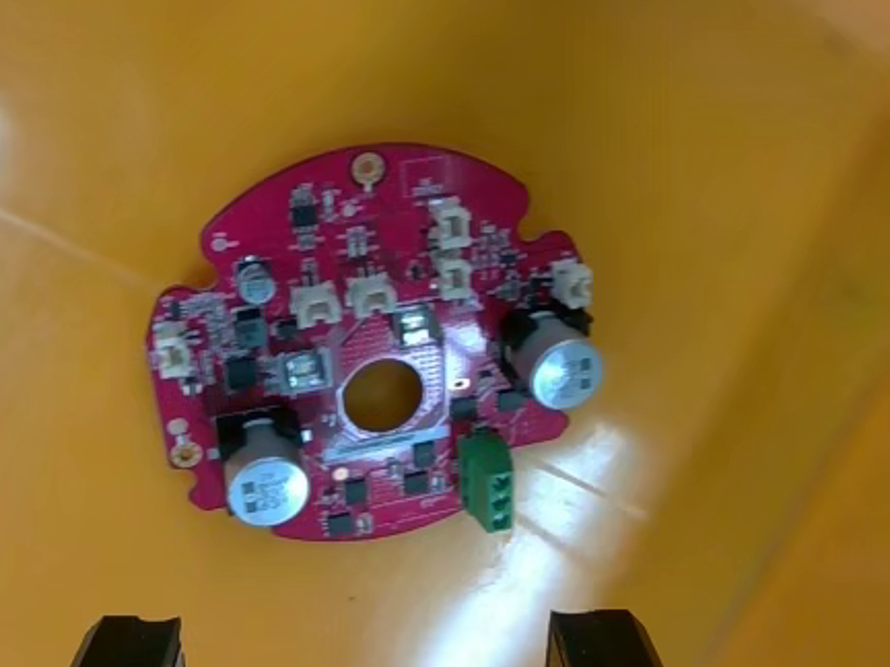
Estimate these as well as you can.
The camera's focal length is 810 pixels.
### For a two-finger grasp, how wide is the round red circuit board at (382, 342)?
8.8 cm

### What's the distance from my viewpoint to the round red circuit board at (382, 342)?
16.6 cm

